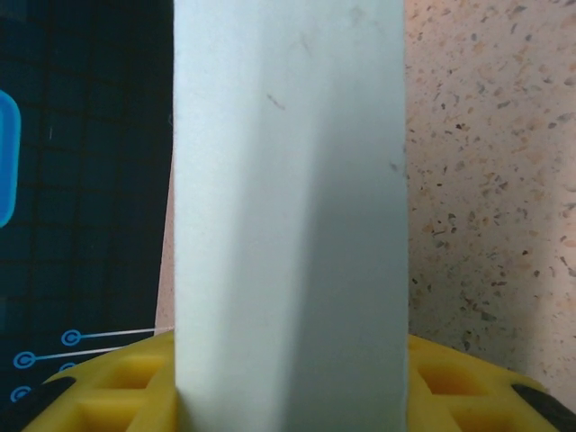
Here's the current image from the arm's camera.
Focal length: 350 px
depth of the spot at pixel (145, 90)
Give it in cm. Estimated at 37.6 centimeters.
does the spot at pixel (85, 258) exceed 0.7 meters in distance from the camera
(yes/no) no
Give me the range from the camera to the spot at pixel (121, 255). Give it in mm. It's 385 millimeters away.
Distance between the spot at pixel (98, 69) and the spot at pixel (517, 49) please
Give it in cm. Straight line: 37.0 centimeters.
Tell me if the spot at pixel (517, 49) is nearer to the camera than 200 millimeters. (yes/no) yes
